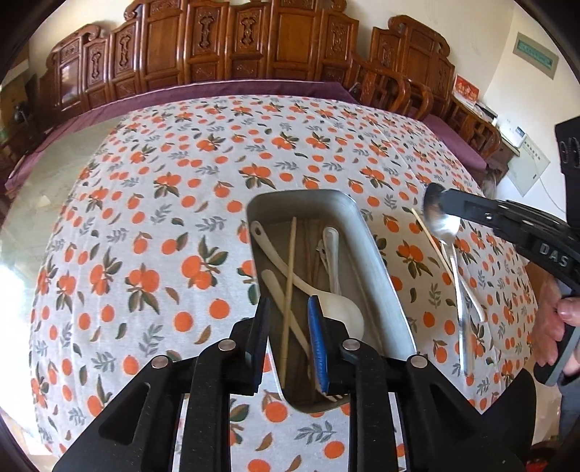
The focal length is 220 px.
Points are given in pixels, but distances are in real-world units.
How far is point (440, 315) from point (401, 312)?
0.121 m

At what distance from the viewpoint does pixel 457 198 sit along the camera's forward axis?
123mm

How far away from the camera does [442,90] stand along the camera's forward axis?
1.000 meters

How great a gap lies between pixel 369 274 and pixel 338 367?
17.3 cm

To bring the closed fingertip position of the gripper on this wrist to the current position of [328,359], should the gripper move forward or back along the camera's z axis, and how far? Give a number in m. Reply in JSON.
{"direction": "back", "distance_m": 0.056}

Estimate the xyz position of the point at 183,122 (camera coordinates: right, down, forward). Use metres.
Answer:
(-0.236, -0.276, 0.401)

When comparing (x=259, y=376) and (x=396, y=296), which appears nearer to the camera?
(x=259, y=376)

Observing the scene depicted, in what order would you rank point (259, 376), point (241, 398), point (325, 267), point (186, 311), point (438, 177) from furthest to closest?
1. point (438, 177)
2. point (325, 267)
3. point (186, 311)
4. point (241, 398)
5. point (259, 376)

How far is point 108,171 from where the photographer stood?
0.981 feet

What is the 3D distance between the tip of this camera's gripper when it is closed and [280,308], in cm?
8.7

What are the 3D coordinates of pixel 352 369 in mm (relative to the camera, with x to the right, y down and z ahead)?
(23, 44, 70)

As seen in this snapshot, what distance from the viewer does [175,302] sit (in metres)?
0.208

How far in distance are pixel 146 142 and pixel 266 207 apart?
1.104 feet

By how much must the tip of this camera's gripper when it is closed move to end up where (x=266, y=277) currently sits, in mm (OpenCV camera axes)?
(-24, -4, 99)

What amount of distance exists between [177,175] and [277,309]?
10.09 inches

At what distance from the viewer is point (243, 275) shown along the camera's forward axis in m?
0.236

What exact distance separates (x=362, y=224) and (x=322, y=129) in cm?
30.9

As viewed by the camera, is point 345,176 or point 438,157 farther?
point 438,157

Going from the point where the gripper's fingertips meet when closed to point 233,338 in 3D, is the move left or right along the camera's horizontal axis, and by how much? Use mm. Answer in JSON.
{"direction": "left", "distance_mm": 23}

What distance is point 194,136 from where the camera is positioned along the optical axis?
370 mm

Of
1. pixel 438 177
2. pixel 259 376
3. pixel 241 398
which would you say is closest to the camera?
pixel 259 376

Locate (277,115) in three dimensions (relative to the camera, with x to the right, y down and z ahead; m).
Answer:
(-0.028, -0.300, 0.447)

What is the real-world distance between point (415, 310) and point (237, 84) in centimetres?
112.6

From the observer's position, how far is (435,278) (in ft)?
0.876

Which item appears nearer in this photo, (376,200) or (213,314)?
(213,314)

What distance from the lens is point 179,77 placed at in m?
0.827

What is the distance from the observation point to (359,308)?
232 mm
